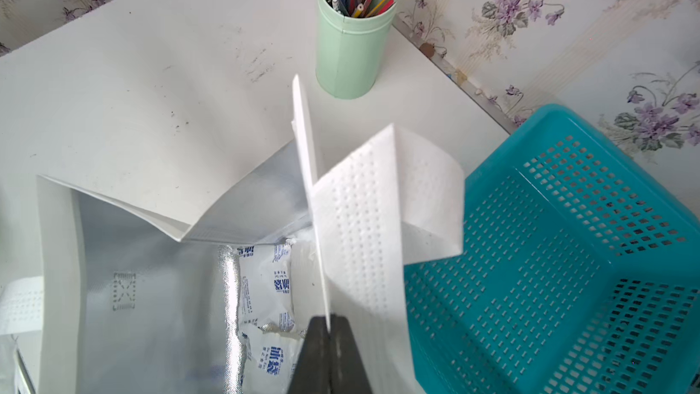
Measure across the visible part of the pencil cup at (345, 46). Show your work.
Actual span ≈ 9.5 cm
Edges: (317, 40), (382, 54)
Apparent span = √((382 - 317)² + (54 - 40)²) = 66 px
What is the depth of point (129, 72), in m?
0.48
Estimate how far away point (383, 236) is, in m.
0.09
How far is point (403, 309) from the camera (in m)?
0.09
